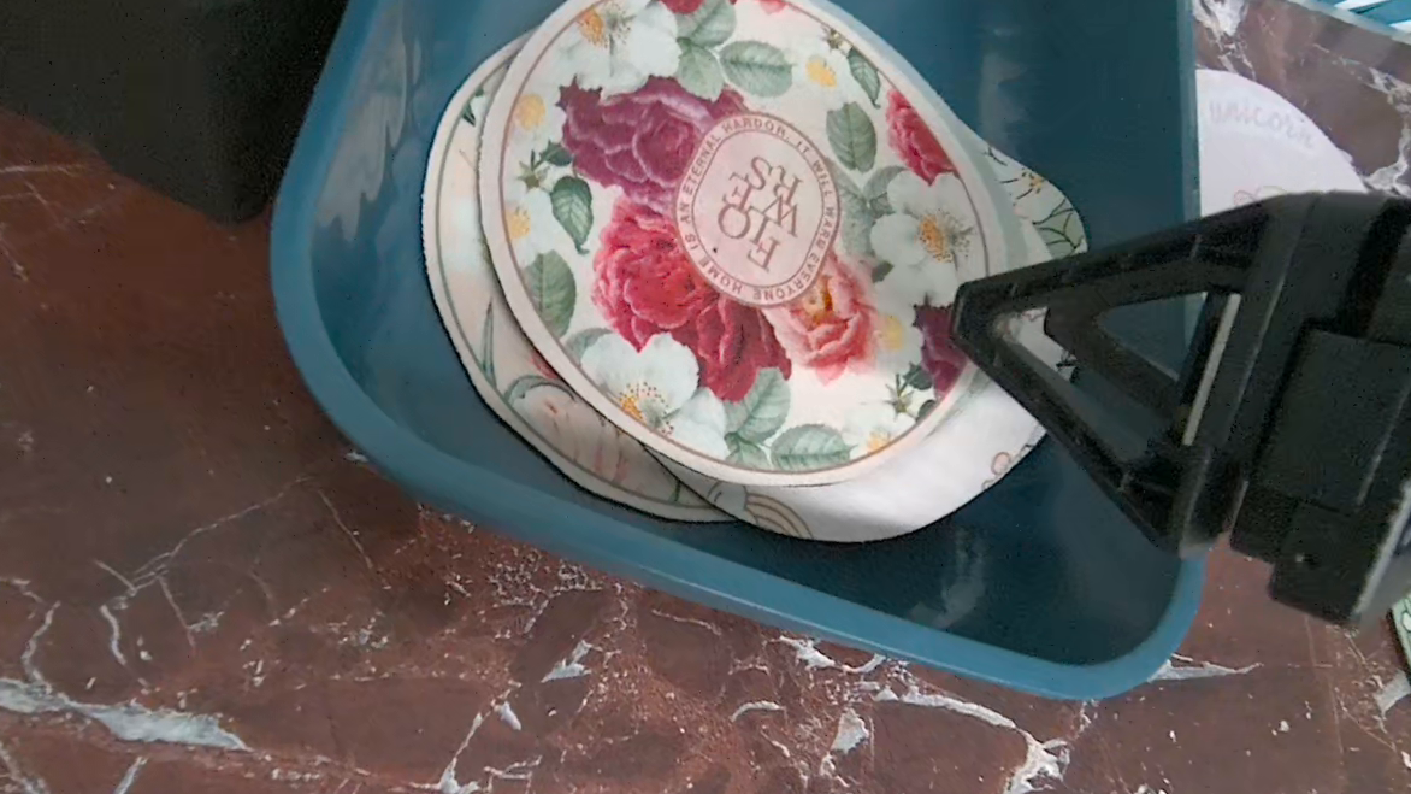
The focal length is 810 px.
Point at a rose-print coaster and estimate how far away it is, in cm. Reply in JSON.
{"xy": [737, 211], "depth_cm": 26.3}
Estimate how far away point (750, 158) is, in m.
0.268
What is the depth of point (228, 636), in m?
0.210
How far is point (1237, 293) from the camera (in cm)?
15.2
